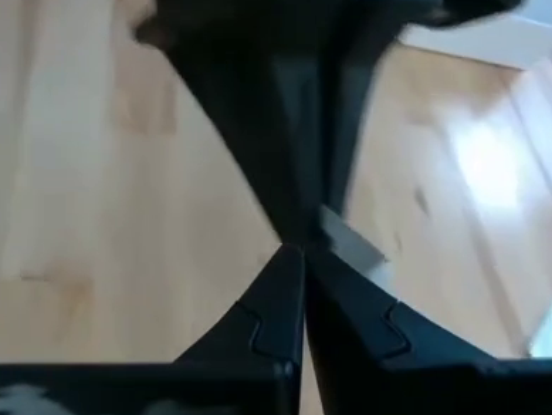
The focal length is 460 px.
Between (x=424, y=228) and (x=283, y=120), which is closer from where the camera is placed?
(x=283, y=120)

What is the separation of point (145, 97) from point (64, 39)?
6.4 cm

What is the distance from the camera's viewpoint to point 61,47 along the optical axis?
284 mm

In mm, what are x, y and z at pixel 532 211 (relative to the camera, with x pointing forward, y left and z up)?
(365, -202, -3)

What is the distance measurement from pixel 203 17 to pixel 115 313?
6.39 inches

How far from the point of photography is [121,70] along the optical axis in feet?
0.96

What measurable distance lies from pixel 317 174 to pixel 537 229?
299mm

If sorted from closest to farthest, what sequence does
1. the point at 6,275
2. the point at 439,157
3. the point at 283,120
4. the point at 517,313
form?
the point at 283,120 < the point at 6,275 < the point at 517,313 < the point at 439,157

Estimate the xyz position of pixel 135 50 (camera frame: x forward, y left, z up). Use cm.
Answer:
(30.3, 9.4, 10.5)

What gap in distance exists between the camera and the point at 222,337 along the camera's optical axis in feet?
0.21

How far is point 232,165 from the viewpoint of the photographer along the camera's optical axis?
0.29 meters

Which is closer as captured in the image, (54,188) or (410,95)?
(54,188)

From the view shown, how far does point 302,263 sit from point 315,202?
1.45 inches

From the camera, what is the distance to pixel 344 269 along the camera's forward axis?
9.0cm

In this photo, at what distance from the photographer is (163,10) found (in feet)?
0.36

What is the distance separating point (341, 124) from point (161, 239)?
153mm

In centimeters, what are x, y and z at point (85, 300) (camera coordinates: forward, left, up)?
(22.4, 9.2, -4.5)

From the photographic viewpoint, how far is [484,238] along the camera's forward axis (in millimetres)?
334

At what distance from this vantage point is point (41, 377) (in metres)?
0.04

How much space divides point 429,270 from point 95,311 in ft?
0.67

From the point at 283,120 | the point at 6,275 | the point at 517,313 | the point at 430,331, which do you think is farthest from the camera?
the point at 517,313

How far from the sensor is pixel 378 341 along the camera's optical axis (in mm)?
64
